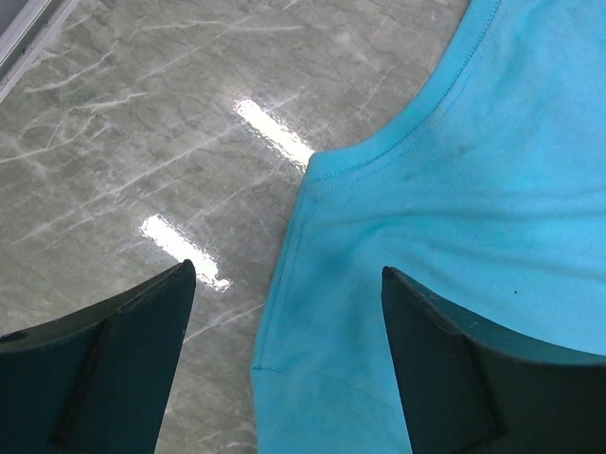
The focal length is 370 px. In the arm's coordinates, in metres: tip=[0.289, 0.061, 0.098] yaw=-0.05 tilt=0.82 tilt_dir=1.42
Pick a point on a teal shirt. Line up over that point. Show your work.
Teal shirt: pixel (346, 241)
Going straight down, the gripper lands at: (279, 248)
Error right in the image ≈ 0.043 m
Error up in the image ≈ 0.004 m
Image right, in the arm's axes = (cos(yaw), sin(yaw)) = (cos(-0.05), sin(-0.05)) = (0.999, -0.050)
Image up, in the arm's axes = (-sin(yaw), cos(yaw)) = (0.050, 0.999)
Move = error right × image right + error up × image up = 0.043 × (0.999, -0.050) + 0.004 × (0.050, 0.999) = (0.043, 0.002) m
Target = tip + move = (0.289, 0.061) + (0.043, 0.002) = (0.332, 0.063) m
Length of the move = √(0.043² + 0.002²) = 0.043 m
Lined up to begin with (within 0.02 m)? 0.043 ≥ 0.02, so no
